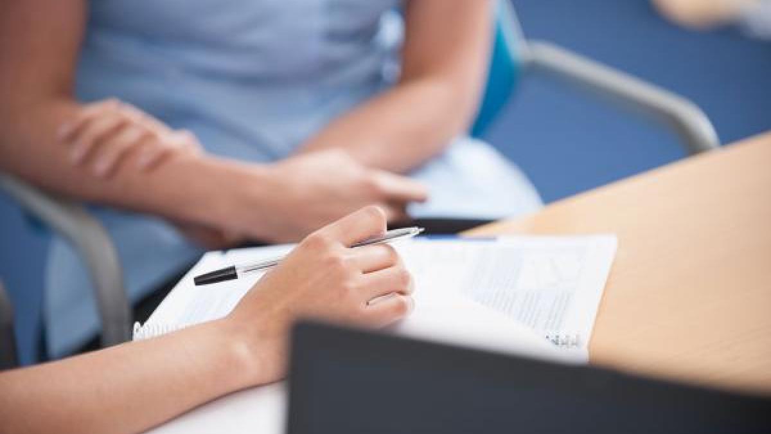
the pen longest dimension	0.144 m
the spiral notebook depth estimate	1.011 m
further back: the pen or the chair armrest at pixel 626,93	the chair armrest
